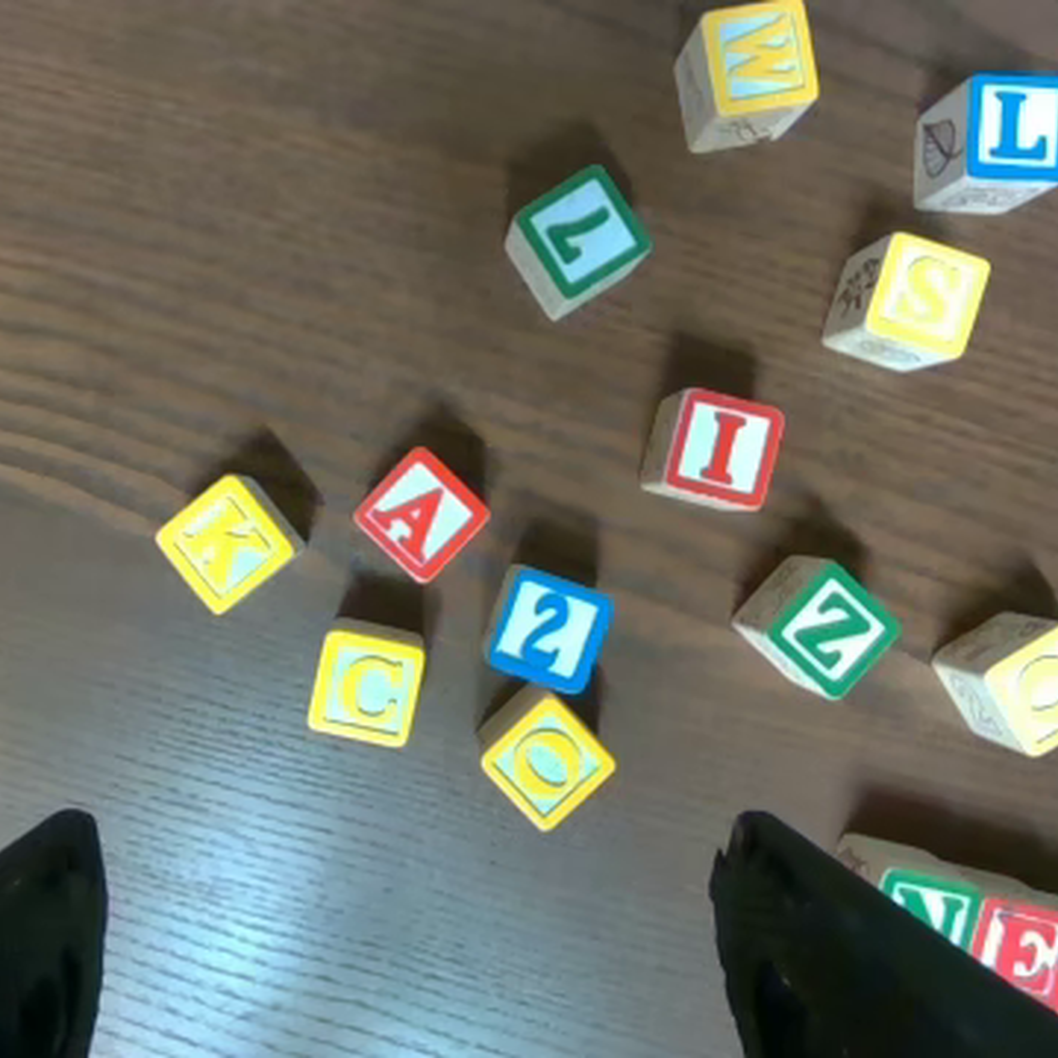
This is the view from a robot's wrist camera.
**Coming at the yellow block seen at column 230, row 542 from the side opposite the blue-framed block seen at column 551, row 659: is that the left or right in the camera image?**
left

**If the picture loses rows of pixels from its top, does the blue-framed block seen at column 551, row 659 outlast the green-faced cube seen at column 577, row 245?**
yes

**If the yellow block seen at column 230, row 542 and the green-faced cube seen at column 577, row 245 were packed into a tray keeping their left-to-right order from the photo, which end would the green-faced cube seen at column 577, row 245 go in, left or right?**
right

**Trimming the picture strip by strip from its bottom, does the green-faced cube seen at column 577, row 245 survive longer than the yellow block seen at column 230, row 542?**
yes

